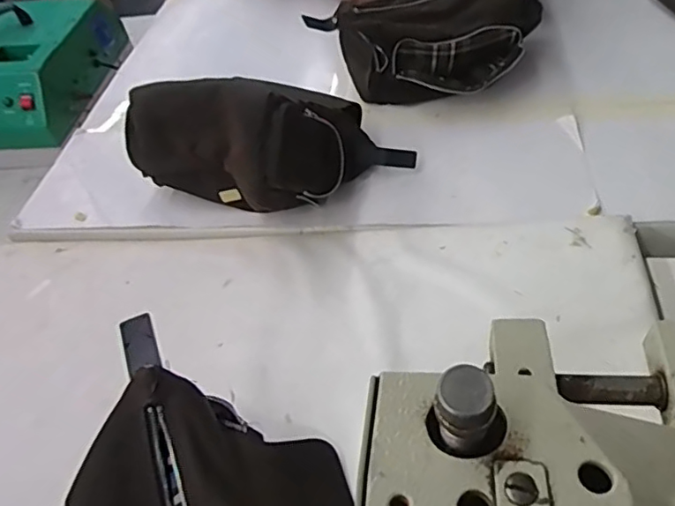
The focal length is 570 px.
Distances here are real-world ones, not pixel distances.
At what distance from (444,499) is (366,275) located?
546 millimetres

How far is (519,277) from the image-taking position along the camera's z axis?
0.635m

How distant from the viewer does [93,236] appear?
0.802 metres

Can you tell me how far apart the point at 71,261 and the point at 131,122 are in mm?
200

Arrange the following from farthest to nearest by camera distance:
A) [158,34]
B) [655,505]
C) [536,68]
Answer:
[158,34] > [536,68] > [655,505]

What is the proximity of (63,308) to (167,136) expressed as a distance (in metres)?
0.245

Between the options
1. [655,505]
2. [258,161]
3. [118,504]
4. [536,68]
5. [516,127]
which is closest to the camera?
[655,505]

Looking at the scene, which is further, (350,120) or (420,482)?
(350,120)

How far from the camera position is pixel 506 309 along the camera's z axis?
613 mm

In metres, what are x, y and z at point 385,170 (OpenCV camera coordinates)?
(0.068, -0.115, 0.786)

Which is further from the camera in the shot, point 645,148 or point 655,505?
point 645,148

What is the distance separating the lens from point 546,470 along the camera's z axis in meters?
0.133

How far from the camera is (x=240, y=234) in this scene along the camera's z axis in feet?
2.469

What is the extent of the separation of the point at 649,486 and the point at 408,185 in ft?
2.139

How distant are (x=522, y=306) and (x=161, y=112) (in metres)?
0.496

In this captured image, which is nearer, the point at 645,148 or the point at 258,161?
the point at 258,161

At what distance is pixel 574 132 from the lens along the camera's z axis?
31.53 inches

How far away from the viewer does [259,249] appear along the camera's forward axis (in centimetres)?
73.1

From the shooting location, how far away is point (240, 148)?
0.692m

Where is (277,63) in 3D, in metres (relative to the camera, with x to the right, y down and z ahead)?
(-0.116, -0.380, 1.145)

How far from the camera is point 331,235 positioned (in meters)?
0.735

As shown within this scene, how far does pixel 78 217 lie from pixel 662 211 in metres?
0.765

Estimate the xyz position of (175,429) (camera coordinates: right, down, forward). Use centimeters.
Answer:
(-12.0, 13.2, 44.9)
